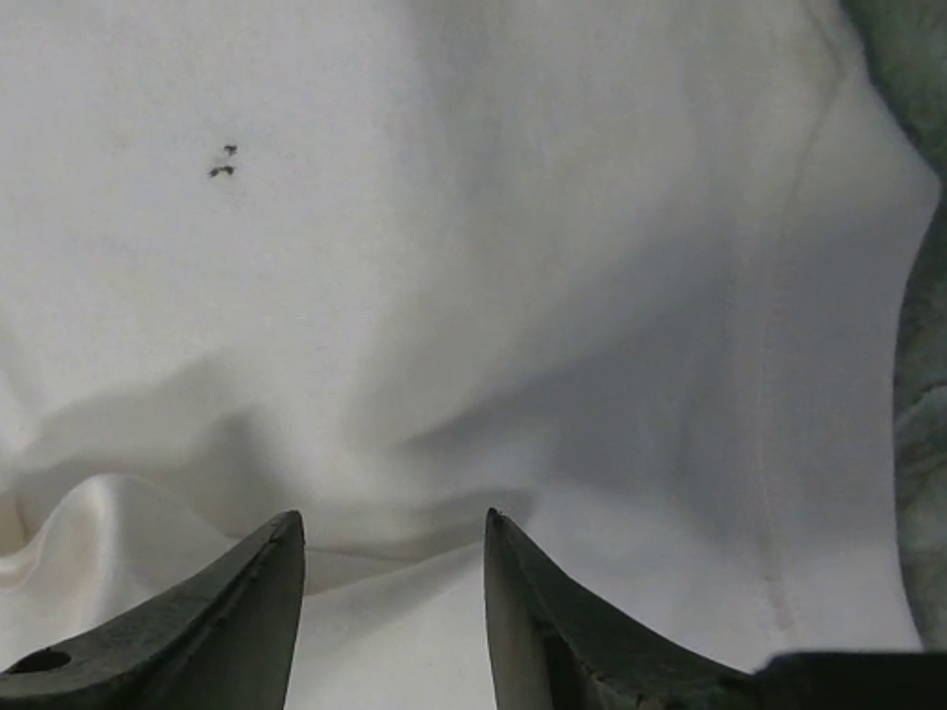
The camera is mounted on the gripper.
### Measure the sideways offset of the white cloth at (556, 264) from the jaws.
0.033 m right

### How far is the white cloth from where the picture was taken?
Approximately 0.146 m

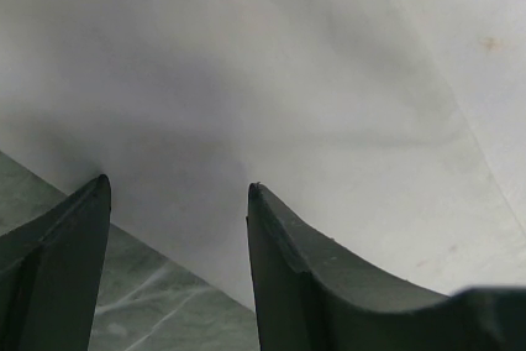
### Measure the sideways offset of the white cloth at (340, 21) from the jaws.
0.051 m right

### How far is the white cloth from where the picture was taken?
Approximately 0.155 m

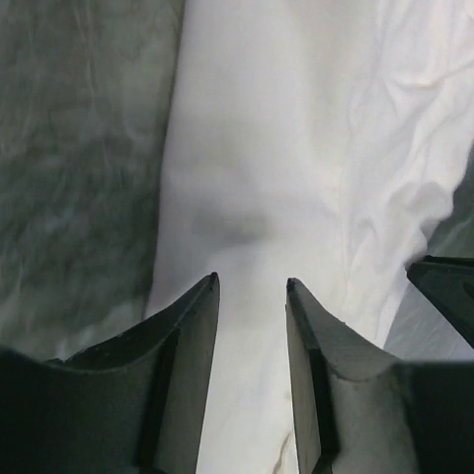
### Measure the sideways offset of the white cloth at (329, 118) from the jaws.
0.033 m right

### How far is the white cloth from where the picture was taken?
Approximately 0.173 m

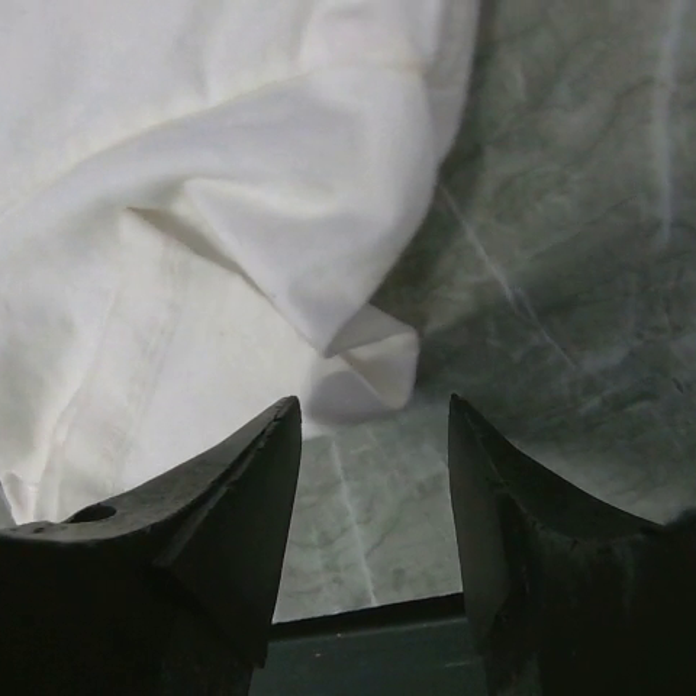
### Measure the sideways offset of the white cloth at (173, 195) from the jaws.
0.053 m left

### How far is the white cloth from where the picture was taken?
Approximately 0.149 m

